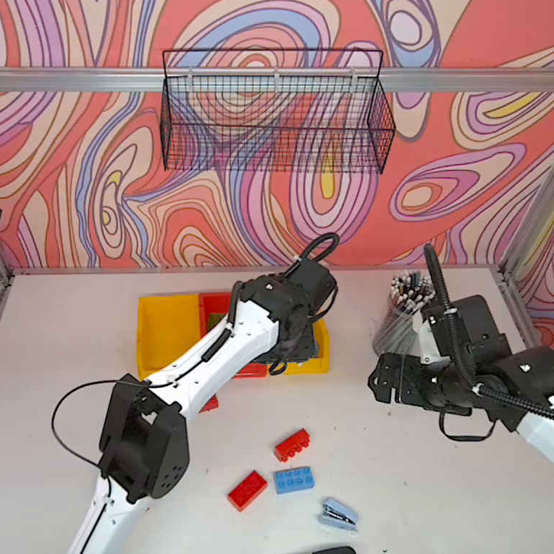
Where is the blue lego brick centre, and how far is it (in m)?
(285, 481), 0.896 m
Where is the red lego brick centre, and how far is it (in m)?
(243, 497), 0.886 m
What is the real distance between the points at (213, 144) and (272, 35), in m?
0.23
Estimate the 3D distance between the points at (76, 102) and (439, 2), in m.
0.65
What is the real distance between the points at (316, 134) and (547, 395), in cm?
71.2
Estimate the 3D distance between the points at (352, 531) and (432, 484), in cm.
17.2
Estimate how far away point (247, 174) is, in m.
1.11
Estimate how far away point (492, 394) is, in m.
0.53
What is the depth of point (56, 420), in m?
0.58
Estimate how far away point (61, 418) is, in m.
0.58
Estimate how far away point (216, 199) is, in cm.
115.6
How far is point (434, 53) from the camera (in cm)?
93.3
